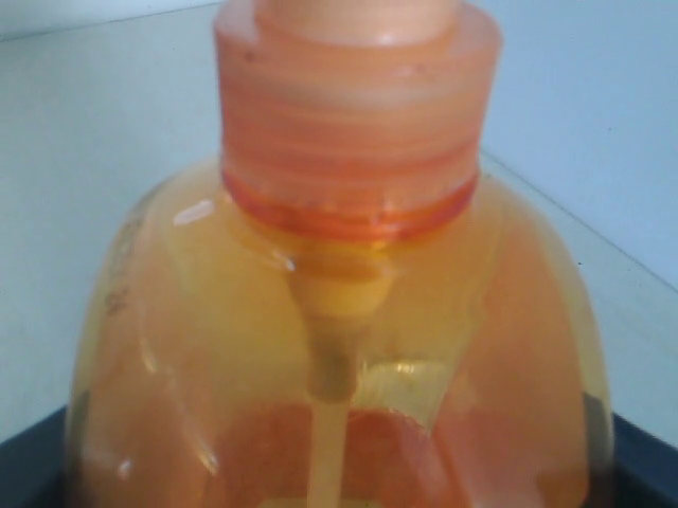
Question: Report the point-to-point distance between the spot at x=547, y=274 and the spot at x=33, y=373. (in inches) No need to be exact.
Answer: They're about 13 in apart.

Question: For the log: distance between the spot at x=127, y=104 and the spot at x=23, y=397 (inches)? No need to be exact.
Answer: Roughly 11 in.

Question: Can you estimate how far the spot at x=534, y=97 is from the spot at x=435, y=229 (inches)? No need to be exact.
Answer: It's about 5 in.

Question: Determine whether the spot at x=534, y=97 or the spot at x=33, y=373 is closer to the camera.
Answer: The spot at x=33, y=373, I think.

Question: Is the gap between the camera and the spot at x=127, y=104 smaller than 30 in? Answer yes or no.
Answer: Yes

Question: Looking at this photo, is the spot at x=23, y=397 or the spot at x=547, y=274 farther from where the picture was taken?
Answer: The spot at x=547, y=274, by depth.

Question: Checking: how far is the spot at x=435, y=229 from my camera right now (inches)? No need to be exact.
Answer: Maybe 15 in.

